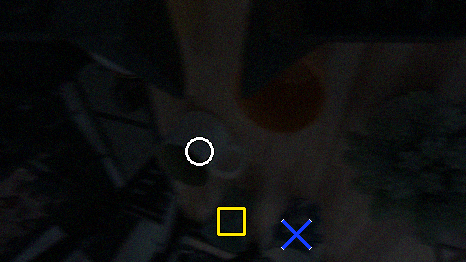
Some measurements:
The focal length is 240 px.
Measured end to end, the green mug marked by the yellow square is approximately 124 mm.
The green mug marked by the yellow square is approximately 77 mm in width.
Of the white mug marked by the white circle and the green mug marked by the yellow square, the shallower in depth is the white mug.
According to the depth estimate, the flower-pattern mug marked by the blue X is 377 mm from the camera.
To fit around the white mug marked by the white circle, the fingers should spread 118 mm.
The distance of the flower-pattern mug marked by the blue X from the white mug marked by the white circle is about 207 mm.
